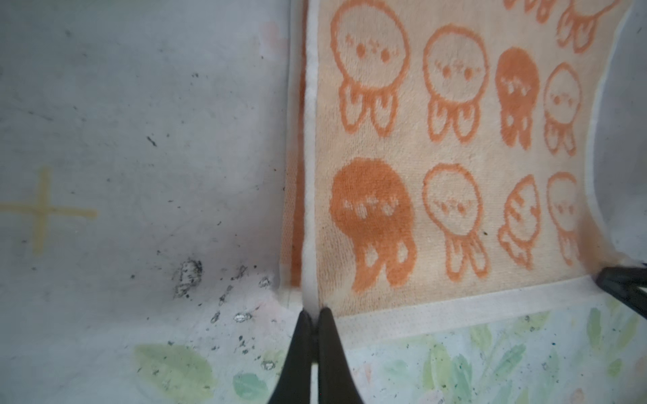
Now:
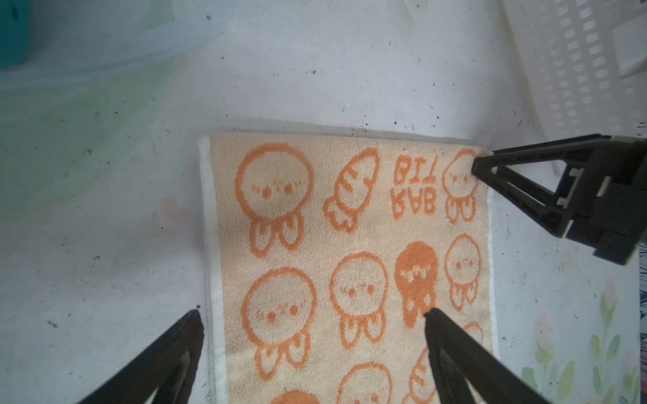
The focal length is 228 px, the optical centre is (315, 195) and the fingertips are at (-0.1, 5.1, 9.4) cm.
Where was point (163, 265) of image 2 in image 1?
[261, 104]
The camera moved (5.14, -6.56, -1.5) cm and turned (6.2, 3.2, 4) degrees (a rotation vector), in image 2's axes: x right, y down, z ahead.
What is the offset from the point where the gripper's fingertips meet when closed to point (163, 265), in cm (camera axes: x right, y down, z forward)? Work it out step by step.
Same point in image 1: (261, 104)
Lens distortion: small
With the camera's turn undone = (261, 104) rotated by (-6.2, -3.2, -4) degrees = (244, 135)
Parallax in y = 135 − 265 = -130 px
Pixels from centre = 135 − 195 = -60 px
Depth = (focal length × move down − pixels from centre × move ahead) / parallax = (228 × (-6.56) − (-60) × (-1.5)) / (-130) = (-1495.68 − 90) / (-130) = -1585.68 / (-130) = 12.2 cm
Right of the camera ≈ -8.2 cm
Down from the camera ≈ 3.6 cm
From the fingertips = (right, down, depth) − fingertips = (-8.2, 3.6, 12.2) − (-0.1, 5.1, 9.4) = (-8.1, -1.5, 2.8) cm
Between the fingers? no
